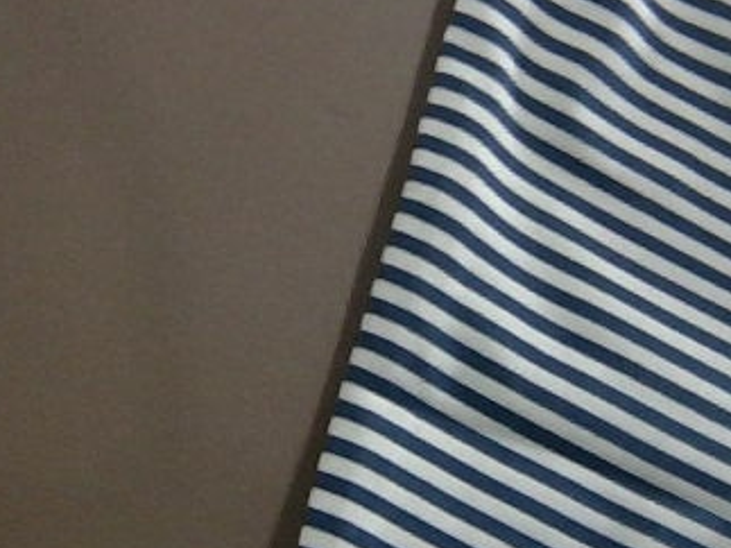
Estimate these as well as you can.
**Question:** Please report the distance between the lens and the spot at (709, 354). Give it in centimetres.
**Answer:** It's 21.4 centimetres away.

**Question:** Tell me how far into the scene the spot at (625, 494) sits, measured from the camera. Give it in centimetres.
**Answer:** It's roughly 20.2 centimetres from the lens.

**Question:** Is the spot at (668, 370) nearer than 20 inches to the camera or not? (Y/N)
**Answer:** Y

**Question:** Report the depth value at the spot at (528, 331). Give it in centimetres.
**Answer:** Depth: 20.1 centimetres.

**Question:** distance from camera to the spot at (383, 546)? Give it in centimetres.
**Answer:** The depth is 18.5 centimetres.

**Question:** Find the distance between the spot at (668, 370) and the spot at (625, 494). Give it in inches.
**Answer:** Straight line: 1.0 inches.

